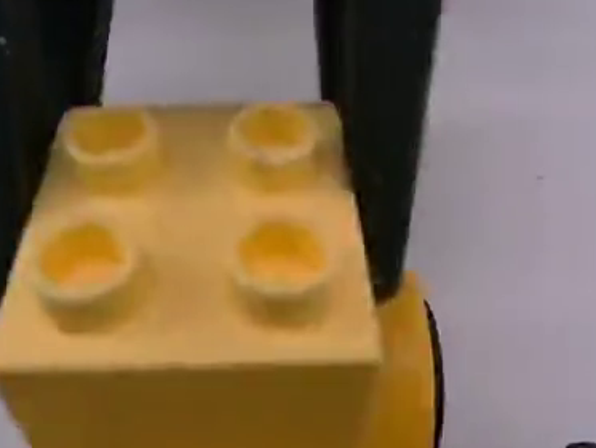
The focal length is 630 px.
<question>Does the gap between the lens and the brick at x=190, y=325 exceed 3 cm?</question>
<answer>Yep.</answer>
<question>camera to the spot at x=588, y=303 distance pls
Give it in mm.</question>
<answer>131</answer>
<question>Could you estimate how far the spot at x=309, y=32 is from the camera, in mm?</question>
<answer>210</answer>
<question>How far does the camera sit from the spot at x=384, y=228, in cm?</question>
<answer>6.6</answer>
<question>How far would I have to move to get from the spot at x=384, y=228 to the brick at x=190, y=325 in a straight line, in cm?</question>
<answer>2.4</answer>
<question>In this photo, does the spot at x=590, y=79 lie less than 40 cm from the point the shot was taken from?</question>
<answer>Yep.</answer>
